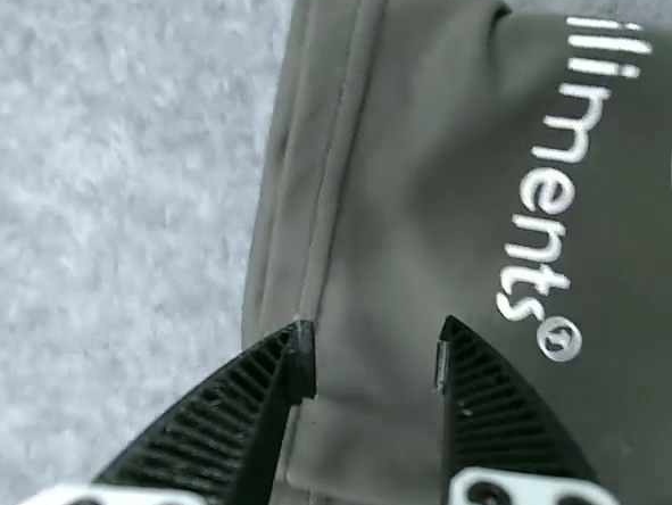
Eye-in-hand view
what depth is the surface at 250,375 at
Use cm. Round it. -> Its depth is about 11 centimetres.
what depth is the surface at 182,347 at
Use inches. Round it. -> 6 inches, roughly.
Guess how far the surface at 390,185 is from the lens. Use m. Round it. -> The depth is 0.14 metres.
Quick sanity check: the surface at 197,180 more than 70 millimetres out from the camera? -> Yes
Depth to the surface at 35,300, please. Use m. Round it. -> I'd estimate 0.16 metres.
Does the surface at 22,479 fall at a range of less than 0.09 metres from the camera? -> No
